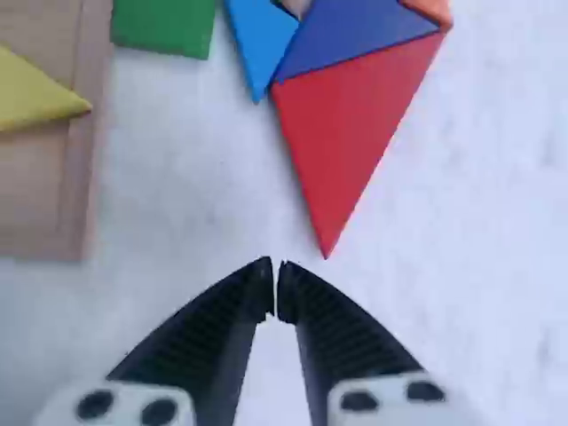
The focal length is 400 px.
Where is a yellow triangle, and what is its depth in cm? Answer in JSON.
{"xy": [32, 99], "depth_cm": 15.2}
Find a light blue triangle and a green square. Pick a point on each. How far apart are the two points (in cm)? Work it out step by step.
Light blue triangle: at (263, 27), depth ≈ 15.6 cm
Green square: at (176, 27), depth ≈ 15.8 cm
Gap across the image ≈ 3.4 cm
Depth gap = 15.8 - 15.6 = 0.2 cm
Total distance = √(gap across the image² + depth gap²) = √(3.4² + 0.2²) = 3.4 cm
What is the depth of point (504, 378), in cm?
17.4
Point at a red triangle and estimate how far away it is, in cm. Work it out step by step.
Pixel: (342, 110)
Edge pixels: (273, 87), (386, 146)
Size in pixels = √((386 - 273)² + (146 - 87)²) = 127 px
Physical size ≈ 5.1 cm
Distance = focal length · physical size / size in pixels = 400 · 5.1 / 127 = 16.1 cm
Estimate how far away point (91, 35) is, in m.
0.16
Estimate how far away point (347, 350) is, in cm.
9.1
